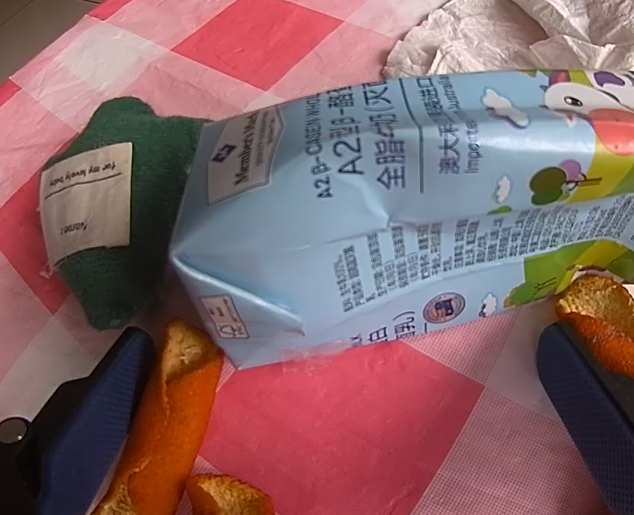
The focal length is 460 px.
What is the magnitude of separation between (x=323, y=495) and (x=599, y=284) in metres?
0.08

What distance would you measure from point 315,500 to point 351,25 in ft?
0.52

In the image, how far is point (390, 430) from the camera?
3.73 inches

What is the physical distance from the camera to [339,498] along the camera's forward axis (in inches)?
3.49

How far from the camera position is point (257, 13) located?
0.552ft

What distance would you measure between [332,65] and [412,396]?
11.1 cm

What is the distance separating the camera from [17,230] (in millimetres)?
127

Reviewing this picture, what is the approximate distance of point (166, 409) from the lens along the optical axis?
0.281 feet

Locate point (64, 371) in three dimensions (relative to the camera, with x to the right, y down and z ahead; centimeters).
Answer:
(-6.5, 3.1, 10.5)

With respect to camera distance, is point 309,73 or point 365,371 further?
point 309,73

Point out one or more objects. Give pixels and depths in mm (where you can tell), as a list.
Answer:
- green sock (108,212)
- tabletop (347,2): 168 mm
- dented blue milk carton (444,212)

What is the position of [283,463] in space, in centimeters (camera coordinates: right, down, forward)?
(-0.8, 4.5, 9.3)

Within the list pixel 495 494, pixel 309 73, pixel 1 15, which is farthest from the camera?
pixel 1 15

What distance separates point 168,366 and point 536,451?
0.08 m

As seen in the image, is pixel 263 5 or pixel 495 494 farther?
pixel 263 5

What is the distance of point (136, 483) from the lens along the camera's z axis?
0.07 m

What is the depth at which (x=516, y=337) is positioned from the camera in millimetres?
101

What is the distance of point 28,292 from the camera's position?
116 millimetres
